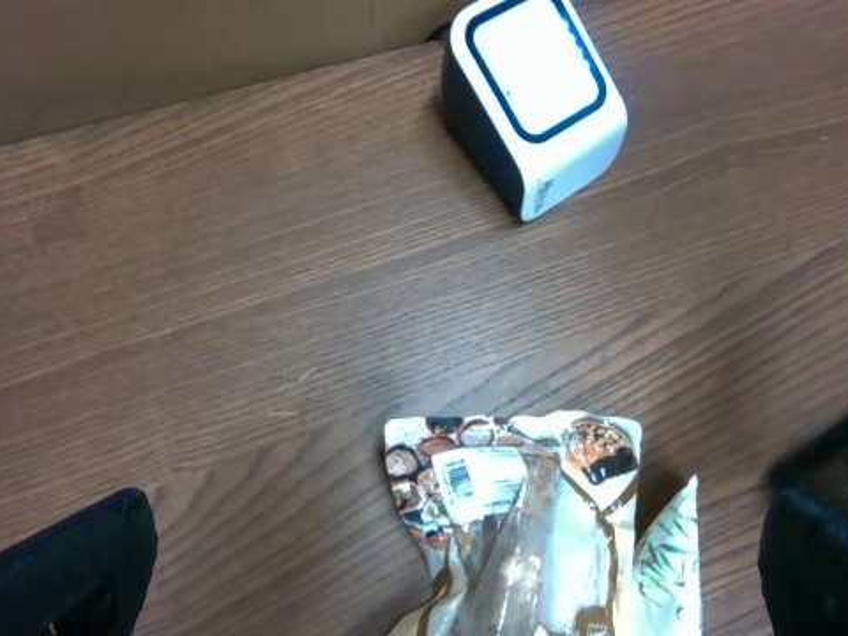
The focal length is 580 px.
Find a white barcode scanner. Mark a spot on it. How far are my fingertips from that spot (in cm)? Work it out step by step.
Where the fingertips would meet: pixel (443, 523), depth: about 9.5 cm
White barcode scanner: pixel (536, 112), depth: about 35.0 cm
Forward = object depth - fingertip depth = 35.0 - 9.5 = 25.5 cm
Right of the fingertips: about 5.4 cm
Down from the fingertips: about -16.1 cm
Total distance = sqrt(forward^2 + right^2 + down^2) = sqrt(25.5^2 + 5.4^2 + (-16.1)^2) = 30.6 cm
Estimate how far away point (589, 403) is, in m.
0.375
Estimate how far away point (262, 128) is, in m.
0.409
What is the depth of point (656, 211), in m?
0.420
